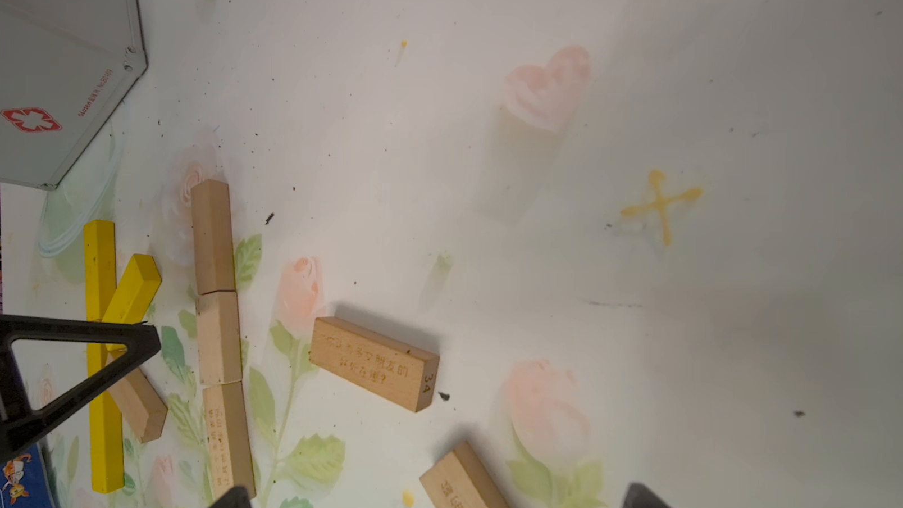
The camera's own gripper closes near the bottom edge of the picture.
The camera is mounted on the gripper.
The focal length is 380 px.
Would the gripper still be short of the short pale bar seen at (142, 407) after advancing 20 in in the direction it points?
No
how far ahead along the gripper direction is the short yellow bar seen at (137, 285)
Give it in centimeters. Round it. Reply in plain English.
The approach depth from the fingertips to the short yellow bar seen at (137, 285) is about 22 cm.
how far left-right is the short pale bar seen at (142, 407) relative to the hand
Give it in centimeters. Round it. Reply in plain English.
Lining my fingers up with the short pale bar seen at (142, 407) takes a sideways move of 25 cm to the left.
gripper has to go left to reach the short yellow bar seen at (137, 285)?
Yes
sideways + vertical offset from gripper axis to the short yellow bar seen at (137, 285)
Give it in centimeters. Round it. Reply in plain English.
To center the short yellow bar seen at (137, 285) on the tool axis, the gripper moves 26 cm to the left and 6 cm down.
